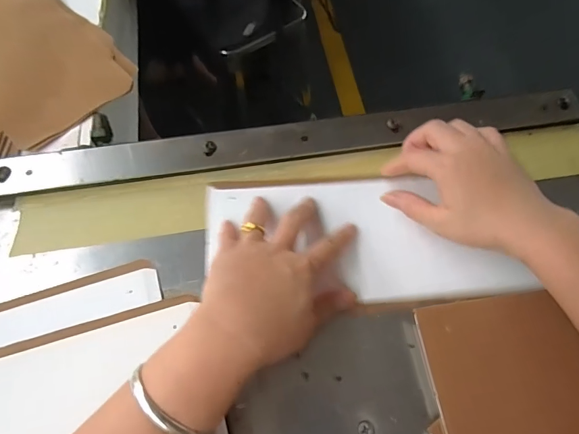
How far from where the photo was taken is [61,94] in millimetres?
564

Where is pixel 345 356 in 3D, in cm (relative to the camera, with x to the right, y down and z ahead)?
(4.4, 10.9, 30.3)

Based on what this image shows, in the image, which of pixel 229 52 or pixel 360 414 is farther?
pixel 229 52

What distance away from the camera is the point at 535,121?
0.405 meters

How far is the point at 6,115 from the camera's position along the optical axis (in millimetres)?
538

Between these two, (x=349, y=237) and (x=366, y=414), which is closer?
(x=366, y=414)

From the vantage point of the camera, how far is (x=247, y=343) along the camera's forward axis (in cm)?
23.0

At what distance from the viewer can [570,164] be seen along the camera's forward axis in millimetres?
377

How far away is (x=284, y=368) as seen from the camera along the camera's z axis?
298mm

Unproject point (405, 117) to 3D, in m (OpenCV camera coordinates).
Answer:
(0.116, -0.099, 0.393)

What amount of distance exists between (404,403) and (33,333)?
11.36 inches

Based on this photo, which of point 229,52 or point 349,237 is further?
point 229,52

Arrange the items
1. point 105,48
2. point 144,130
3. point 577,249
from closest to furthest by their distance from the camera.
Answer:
point 577,249 → point 105,48 → point 144,130

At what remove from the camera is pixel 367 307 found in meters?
0.318

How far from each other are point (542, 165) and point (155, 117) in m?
1.479

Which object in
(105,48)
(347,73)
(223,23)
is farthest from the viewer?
(347,73)

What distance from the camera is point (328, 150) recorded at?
0.384 m

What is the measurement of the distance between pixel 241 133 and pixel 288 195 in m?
0.079

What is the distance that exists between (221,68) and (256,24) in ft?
0.498

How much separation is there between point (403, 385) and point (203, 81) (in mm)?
1350

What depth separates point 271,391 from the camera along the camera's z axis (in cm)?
29.0

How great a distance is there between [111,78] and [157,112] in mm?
1064

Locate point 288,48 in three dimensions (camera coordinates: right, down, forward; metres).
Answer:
(-0.004, -0.544, 1.287)
